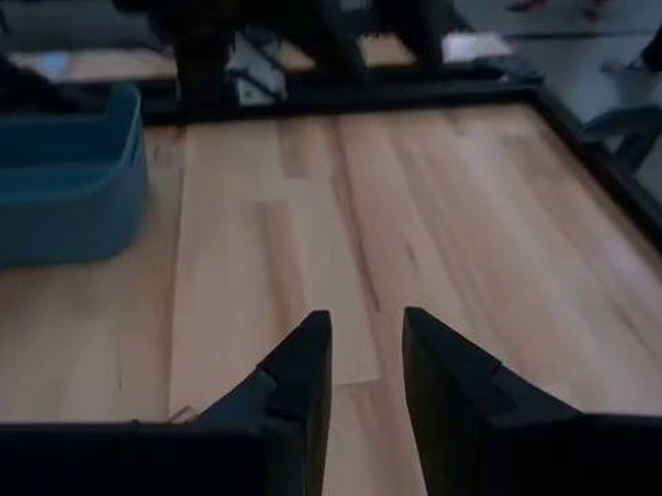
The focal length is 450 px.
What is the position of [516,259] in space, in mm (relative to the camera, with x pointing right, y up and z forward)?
(147, -9, 364)

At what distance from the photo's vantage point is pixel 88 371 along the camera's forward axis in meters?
0.280

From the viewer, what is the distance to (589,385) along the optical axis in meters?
0.294

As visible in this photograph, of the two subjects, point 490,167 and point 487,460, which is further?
point 490,167

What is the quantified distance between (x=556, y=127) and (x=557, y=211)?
0.129m

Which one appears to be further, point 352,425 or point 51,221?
point 51,221

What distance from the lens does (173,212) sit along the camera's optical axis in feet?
1.244

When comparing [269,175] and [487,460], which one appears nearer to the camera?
[487,460]

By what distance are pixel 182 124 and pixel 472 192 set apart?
0.300m

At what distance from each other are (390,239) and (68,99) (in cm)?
33.0

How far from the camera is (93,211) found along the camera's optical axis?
0.297 m

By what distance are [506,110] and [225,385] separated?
42.7 cm

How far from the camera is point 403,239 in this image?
373mm

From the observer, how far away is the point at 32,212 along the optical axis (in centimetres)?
28.3

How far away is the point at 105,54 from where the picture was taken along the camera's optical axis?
0.564 m

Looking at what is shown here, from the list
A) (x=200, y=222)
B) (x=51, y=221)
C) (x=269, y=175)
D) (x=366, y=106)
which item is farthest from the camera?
(x=366, y=106)

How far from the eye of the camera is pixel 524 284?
34.7cm

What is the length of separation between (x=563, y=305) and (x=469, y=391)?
30.9 cm

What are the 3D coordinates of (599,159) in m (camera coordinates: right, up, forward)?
(0.254, 0.084, 0.434)

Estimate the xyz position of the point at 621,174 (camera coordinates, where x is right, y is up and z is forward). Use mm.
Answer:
(265, 67, 419)

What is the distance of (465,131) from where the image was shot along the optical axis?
1.583 ft

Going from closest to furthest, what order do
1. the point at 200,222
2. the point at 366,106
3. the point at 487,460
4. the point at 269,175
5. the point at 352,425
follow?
the point at 487,460 < the point at 352,425 < the point at 200,222 < the point at 269,175 < the point at 366,106

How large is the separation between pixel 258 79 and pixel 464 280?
309 mm
